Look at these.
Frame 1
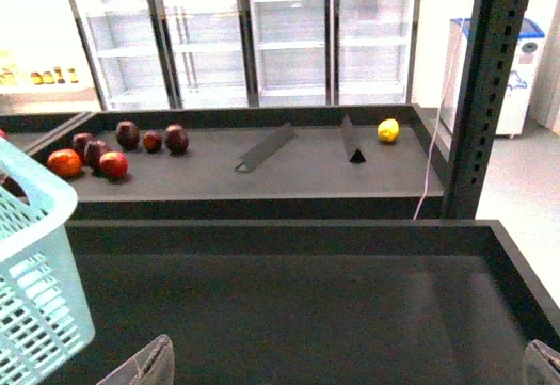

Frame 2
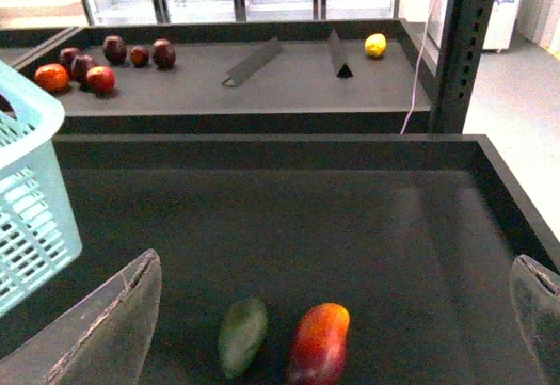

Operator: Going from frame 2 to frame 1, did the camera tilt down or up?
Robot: up
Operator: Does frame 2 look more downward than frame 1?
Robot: yes
